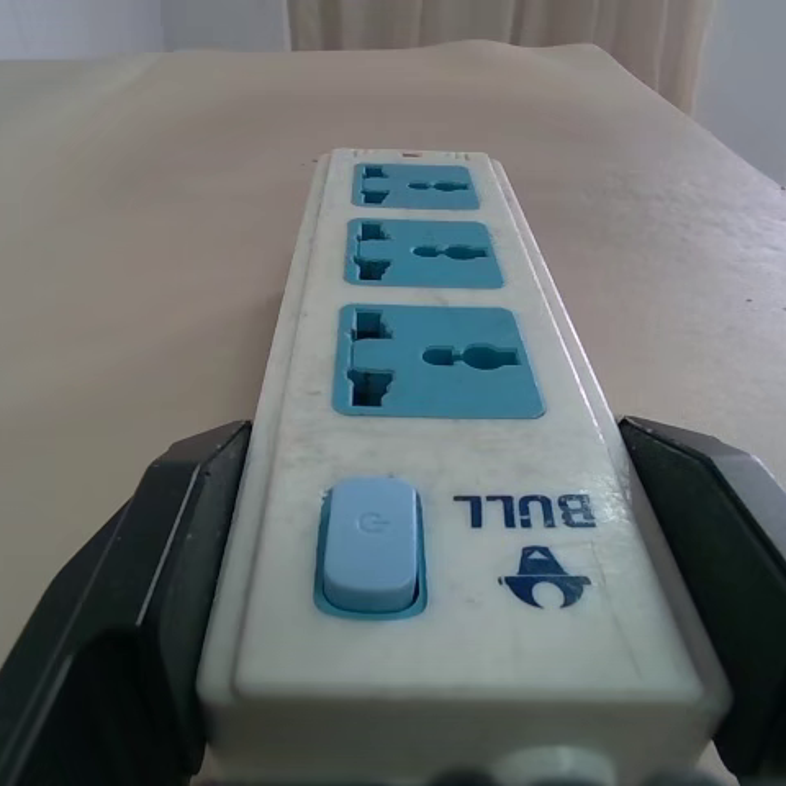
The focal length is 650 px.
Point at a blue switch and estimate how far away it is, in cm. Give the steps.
Location: (370, 546)
Opposite edges: (316, 547), (423, 547)
Size in pixels = 423 - 316 = 107 px
True size: about 1.2 cm
Depth = focal length * true size / size in pixels = 650 * 1.2 / 107 = 7.3 cm
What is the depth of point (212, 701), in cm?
6.5
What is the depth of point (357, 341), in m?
0.117
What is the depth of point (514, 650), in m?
0.068
